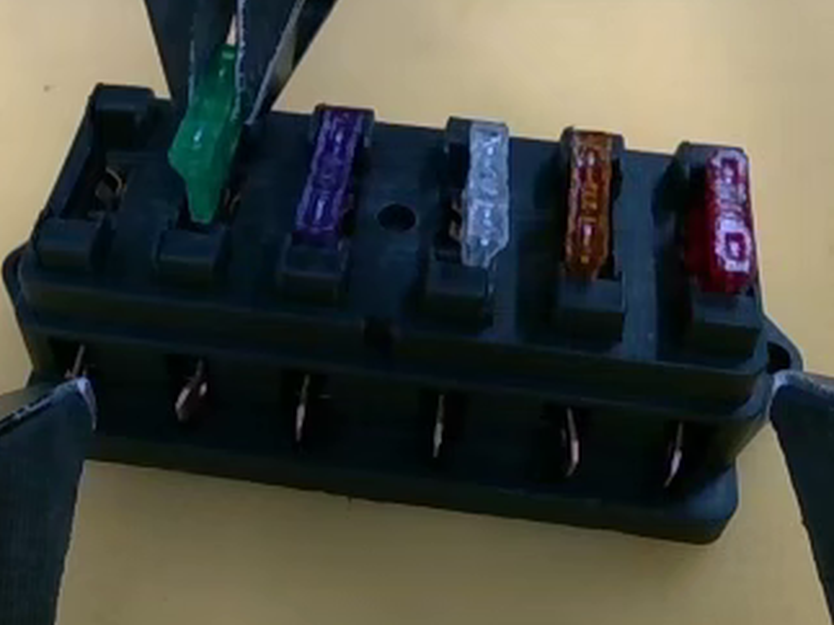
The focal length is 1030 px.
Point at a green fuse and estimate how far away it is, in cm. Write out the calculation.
Pixel: (205, 145)
Edge pixels: (189, 201), (230, 47)
Apparent span = √((230 - 189)² + (201 - 47)²) = 159 px
Actual span ≈ 1.9 cm
Depth = focal length × actual span / apparent span = 1030 × 1.9 / 159 = 12.3 cm
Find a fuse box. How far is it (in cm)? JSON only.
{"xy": [463, 313], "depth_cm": 12.0}
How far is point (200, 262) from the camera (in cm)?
12.1
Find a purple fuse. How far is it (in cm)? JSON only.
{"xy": [329, 189], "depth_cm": 12.4}
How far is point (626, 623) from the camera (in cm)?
12.6
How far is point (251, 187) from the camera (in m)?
0.133
